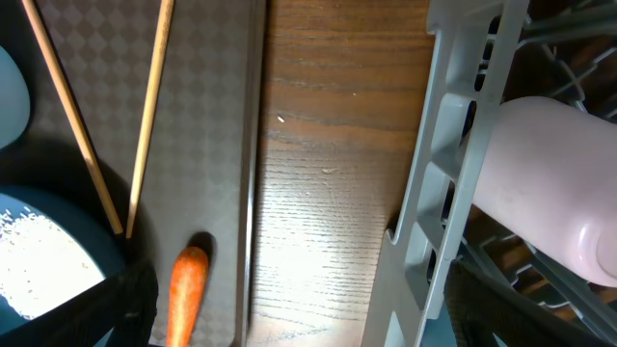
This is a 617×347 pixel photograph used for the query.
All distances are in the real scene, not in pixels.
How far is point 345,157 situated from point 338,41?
8.7 centimetres

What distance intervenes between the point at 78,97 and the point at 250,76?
14.6 cm

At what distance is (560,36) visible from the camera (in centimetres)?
17.2

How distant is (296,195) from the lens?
26.5 centimetres

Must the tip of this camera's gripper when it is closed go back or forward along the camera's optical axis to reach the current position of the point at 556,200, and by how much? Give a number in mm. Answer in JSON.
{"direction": "forward", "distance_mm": 32}

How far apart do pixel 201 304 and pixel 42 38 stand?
0.865 ft

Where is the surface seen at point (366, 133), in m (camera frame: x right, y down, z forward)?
(0.048, -0.030, 0.243)

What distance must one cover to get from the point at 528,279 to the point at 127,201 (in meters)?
0.355

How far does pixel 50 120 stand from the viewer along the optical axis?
0.862ft

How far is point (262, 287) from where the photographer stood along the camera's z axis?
298 millimetres

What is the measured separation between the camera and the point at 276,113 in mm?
246

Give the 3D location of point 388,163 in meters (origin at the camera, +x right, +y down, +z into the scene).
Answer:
(0.066, -0.007, 0.249)

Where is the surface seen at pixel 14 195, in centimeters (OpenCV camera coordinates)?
(-22.5, 1.8, 24.0)

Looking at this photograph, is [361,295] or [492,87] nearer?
[492,87]

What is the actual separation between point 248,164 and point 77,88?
152 millimetres

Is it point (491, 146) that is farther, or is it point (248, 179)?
point (248, 179)

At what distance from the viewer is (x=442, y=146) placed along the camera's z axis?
0.586ft

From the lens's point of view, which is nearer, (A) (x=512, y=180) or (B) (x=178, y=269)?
(A) (x=512, y=180)

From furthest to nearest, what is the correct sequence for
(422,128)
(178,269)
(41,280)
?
1. (41,280)
2. (178,269)
3. (422,128)

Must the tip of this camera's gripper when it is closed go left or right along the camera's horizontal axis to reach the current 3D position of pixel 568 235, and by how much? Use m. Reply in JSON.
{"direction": "right", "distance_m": 0.103}

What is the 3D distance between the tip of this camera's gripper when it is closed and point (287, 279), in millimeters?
209

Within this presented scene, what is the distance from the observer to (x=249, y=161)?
258 millimetres

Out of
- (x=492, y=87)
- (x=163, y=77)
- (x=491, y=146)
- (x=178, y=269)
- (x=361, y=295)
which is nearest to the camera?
(x=492, y=87)

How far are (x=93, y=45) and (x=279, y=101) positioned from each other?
150 mm

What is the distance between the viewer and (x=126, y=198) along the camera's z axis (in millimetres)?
278

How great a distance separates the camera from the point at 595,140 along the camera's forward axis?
13.1 centimetres

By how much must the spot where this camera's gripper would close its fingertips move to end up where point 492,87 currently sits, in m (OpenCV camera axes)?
(0.079, -0.071, 0.036)
